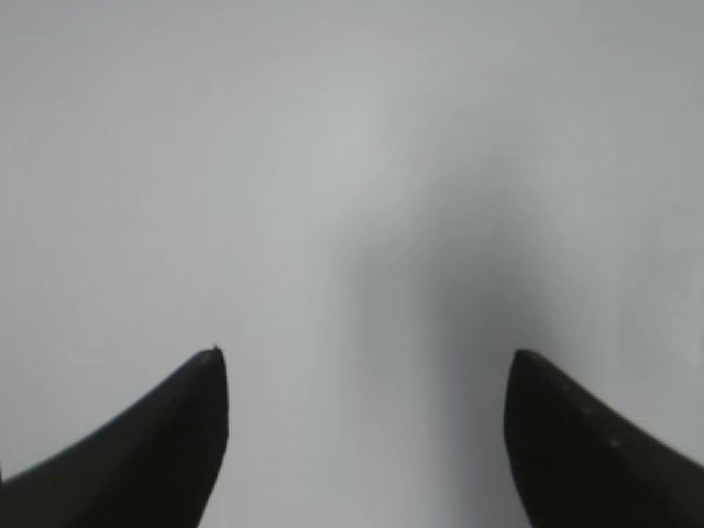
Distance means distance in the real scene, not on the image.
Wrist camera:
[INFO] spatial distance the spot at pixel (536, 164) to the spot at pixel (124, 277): 0.261 m
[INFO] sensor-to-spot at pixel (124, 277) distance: 0.346 m
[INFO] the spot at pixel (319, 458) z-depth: 0.343 m
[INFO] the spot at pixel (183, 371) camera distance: 0.105 m
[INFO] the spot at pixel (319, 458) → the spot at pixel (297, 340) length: 0.077 m
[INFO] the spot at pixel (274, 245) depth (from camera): 0.331 m
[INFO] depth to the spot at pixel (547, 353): 0.317 m
